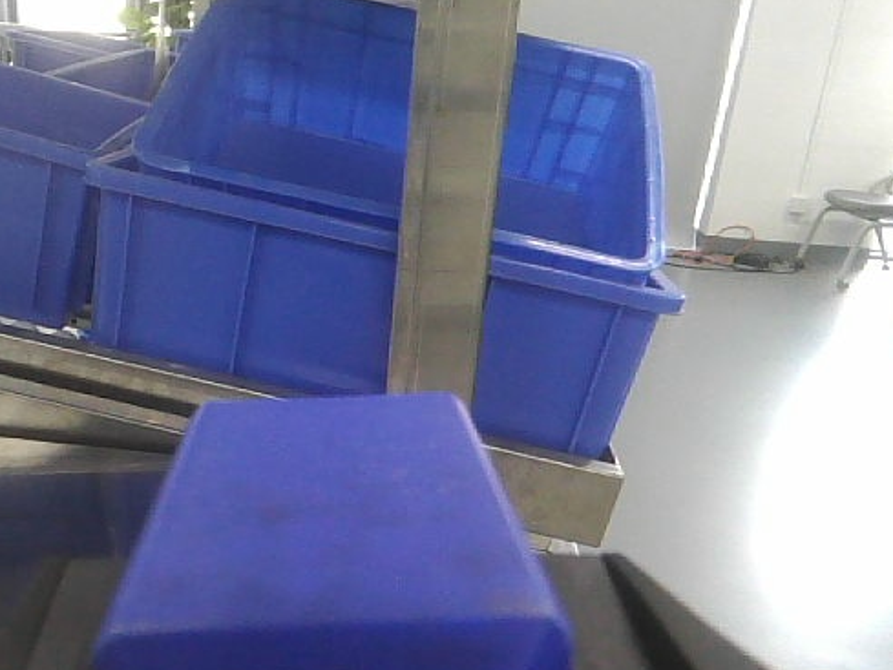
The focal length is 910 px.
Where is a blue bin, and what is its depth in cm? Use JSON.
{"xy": [331, 656], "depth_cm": 7.4}
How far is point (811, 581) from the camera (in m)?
1.769
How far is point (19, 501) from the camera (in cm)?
60.9
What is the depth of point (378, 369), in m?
0.727
